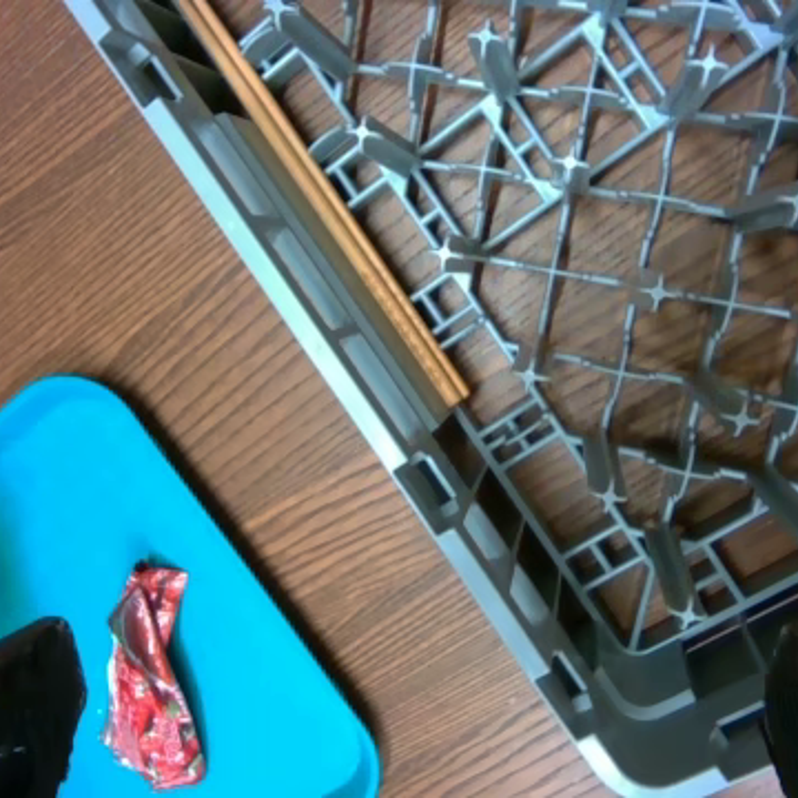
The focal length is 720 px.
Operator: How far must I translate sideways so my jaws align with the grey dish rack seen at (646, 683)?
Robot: 99 mm right.
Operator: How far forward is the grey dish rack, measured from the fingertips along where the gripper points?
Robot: 166 mm.
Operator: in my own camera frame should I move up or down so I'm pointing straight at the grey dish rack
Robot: Down.
